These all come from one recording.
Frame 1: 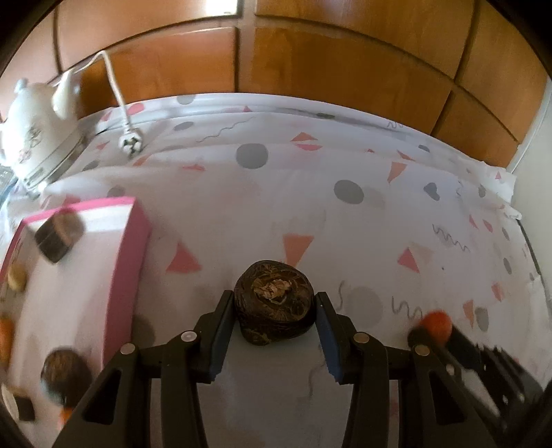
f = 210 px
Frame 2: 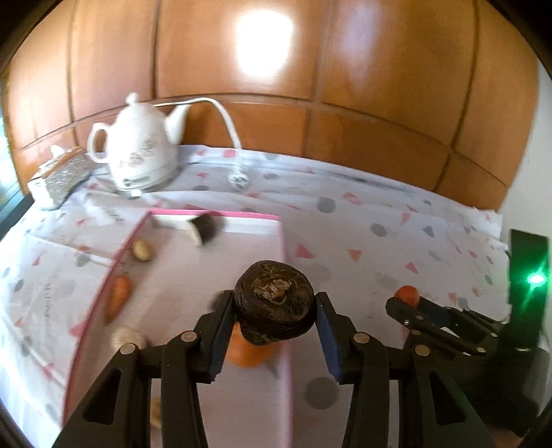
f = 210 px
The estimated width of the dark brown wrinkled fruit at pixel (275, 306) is four centimetres.
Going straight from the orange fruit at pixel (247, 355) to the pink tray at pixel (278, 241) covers thirteen centimetres.
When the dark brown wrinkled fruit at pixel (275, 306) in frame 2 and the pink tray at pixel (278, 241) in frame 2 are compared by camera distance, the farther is the pink tray.
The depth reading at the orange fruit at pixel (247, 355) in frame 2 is fourteen centimetres.
